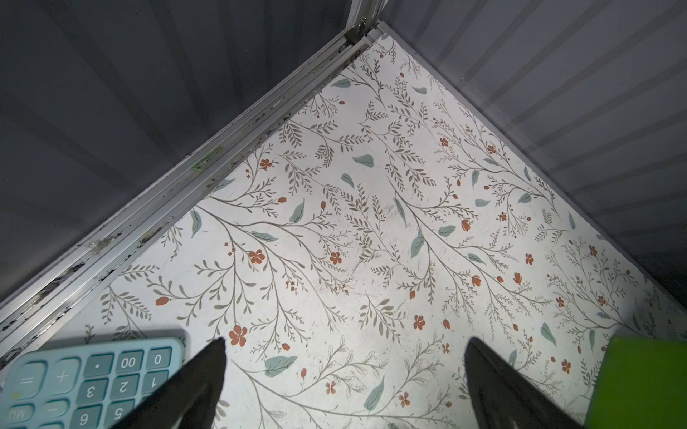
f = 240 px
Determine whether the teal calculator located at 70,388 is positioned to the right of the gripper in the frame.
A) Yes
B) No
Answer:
B) No
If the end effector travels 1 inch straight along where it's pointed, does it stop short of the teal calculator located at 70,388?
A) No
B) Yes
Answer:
B) Yes
